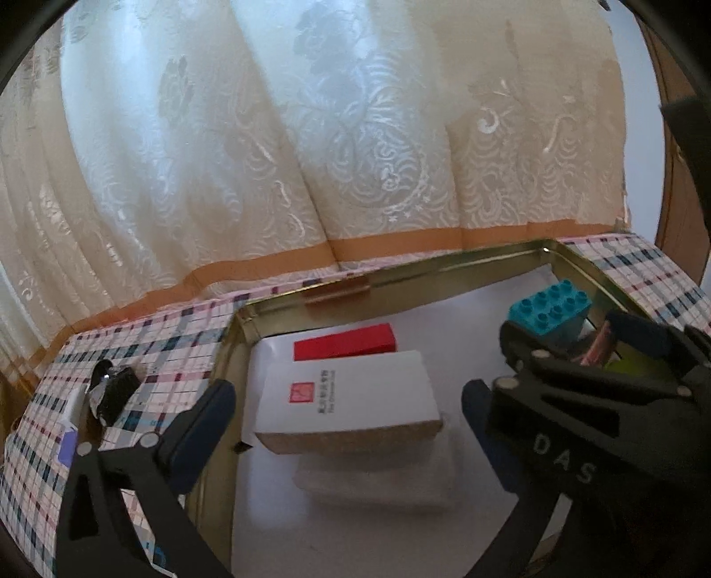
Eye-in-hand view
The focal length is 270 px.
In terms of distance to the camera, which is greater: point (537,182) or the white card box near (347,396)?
point (537,182)

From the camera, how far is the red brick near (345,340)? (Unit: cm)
approximately 16.6 cm

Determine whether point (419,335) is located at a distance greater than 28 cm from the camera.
no

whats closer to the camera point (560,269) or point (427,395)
point (427,395)

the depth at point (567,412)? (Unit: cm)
approximately 5.2 cm

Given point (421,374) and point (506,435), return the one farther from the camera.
point (421,374)

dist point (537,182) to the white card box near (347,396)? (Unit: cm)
approximately 31.4 cm

